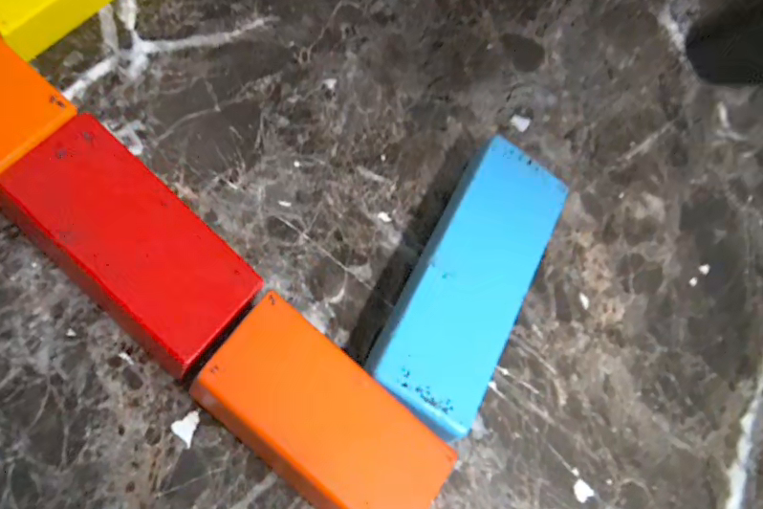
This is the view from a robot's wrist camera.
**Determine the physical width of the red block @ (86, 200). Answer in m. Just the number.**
0.031

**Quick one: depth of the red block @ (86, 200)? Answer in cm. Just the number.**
15.3

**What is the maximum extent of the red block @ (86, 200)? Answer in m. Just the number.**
0.060

